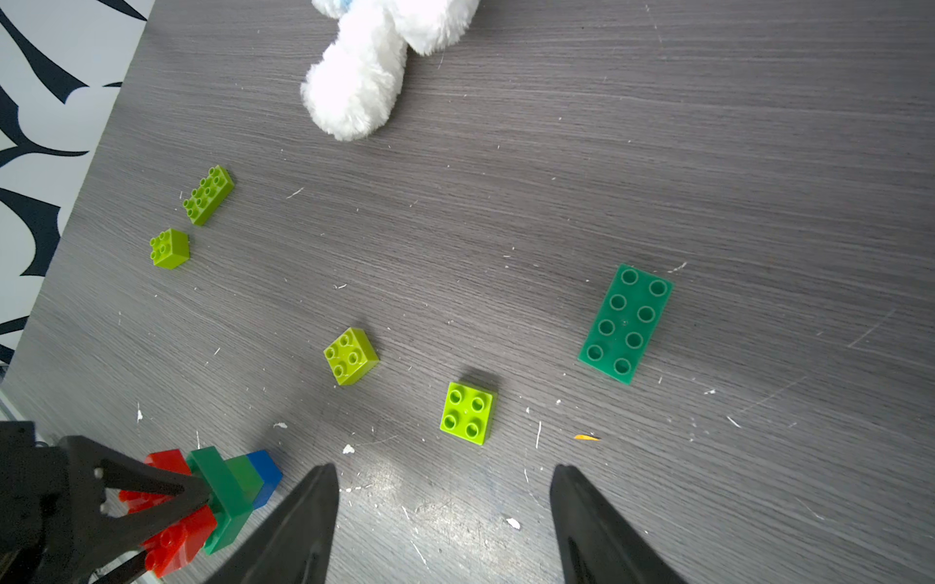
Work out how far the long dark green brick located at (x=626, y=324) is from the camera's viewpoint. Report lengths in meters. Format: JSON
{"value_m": 0.200}

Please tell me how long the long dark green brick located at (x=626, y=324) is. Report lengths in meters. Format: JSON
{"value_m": 0.064}

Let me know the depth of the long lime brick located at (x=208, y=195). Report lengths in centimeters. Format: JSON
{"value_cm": 38.5}

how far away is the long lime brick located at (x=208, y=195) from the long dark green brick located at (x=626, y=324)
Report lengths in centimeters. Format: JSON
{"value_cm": 45.2}

